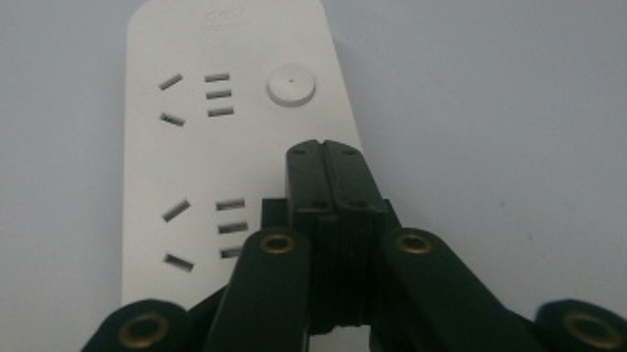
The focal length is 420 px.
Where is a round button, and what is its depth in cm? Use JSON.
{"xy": [291, 85], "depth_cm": 12.3}
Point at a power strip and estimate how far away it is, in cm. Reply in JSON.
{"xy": [237, 92], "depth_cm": 12.3}
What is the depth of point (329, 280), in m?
0.075
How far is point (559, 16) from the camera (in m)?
0.182
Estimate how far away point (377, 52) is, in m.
0.172
